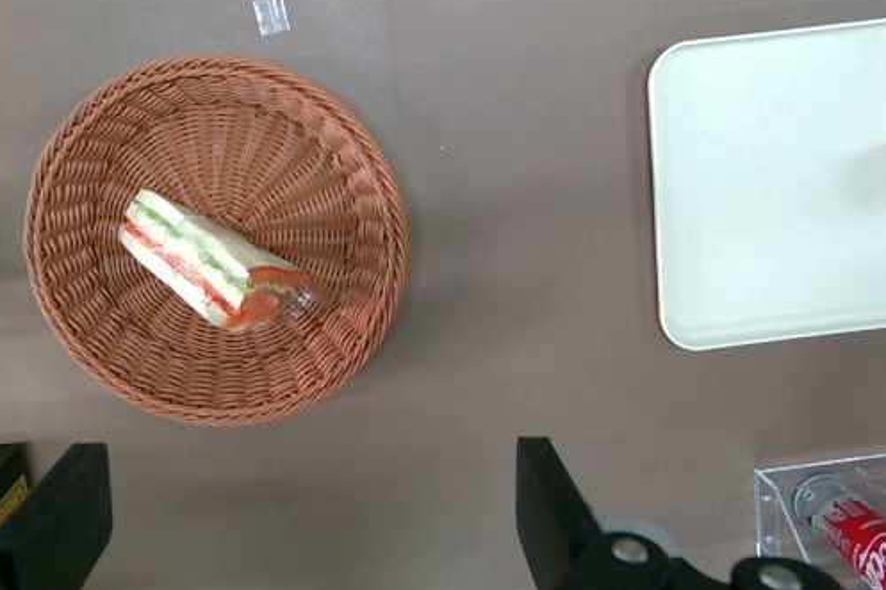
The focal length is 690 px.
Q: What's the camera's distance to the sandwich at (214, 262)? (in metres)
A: 0.486 metres from the camera.
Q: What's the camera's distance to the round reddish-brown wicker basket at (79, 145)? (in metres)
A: 0.528 metres from the camera.
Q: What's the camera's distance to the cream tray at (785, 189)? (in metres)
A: 0.585 metres from the camera.
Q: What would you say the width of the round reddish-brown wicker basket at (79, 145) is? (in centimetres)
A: I'd put it at 29.6 centimetres.
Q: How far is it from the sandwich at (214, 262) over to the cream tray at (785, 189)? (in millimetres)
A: Around 477 millimetres.
